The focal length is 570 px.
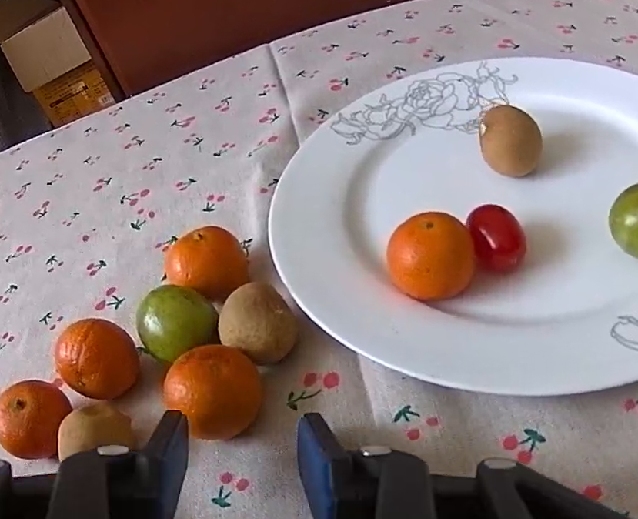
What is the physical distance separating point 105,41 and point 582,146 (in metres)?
0.375

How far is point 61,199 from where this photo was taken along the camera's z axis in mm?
338

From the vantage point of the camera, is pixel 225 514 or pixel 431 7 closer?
pixel 225 514

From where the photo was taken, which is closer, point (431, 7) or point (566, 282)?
point (566, 282)

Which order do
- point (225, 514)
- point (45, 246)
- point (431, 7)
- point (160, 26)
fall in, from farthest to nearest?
1. point (160, 26)
2. point (431, 7)
3. point (45, 246)
4. point (225, 514)

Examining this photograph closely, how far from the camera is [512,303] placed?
181 mm

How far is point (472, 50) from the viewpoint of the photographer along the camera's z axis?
1.074 ft

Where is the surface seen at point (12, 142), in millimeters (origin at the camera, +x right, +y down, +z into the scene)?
(-335, -136, 563)

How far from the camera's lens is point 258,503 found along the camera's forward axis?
15.7 centimetres

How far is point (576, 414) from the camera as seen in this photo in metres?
0.150

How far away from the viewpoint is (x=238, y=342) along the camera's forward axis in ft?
0.613

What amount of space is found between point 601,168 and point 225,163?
0.190 meters

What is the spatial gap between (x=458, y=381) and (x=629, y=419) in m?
0.055

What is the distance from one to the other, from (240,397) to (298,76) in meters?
0.246

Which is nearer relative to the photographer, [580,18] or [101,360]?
[101,360]

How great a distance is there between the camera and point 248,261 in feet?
0.795

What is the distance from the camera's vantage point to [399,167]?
253 millimetres

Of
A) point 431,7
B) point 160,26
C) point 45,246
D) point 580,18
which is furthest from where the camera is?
point 160,26

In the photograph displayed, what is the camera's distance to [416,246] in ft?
0.594

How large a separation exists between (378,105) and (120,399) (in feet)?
0.604

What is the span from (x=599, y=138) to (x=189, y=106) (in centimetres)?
26.0

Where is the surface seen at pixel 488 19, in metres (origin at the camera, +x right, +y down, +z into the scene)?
(0.118, -0.161, 0.353)

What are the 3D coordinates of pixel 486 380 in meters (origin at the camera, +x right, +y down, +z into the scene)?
(0.047, 0.032, 0.151)
